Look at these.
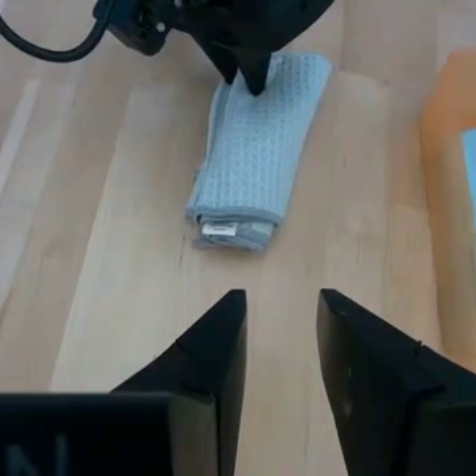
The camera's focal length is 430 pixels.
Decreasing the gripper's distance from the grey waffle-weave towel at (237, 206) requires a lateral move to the left.
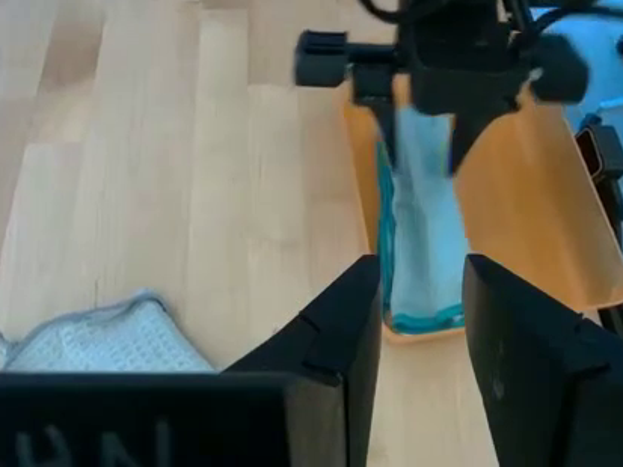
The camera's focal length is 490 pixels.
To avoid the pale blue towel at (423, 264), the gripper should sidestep left.
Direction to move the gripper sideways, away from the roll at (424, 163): left.
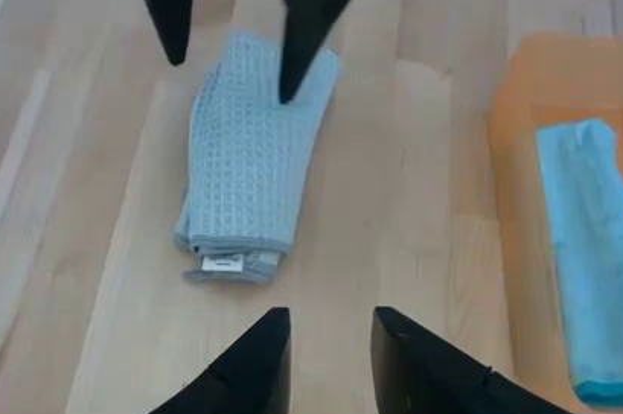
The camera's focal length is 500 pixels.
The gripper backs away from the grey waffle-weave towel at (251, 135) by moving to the right.
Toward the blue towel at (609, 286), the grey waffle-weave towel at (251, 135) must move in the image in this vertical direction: down.
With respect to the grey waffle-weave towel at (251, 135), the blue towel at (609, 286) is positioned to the right in the frame.
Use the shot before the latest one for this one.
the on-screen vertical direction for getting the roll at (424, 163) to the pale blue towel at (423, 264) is down
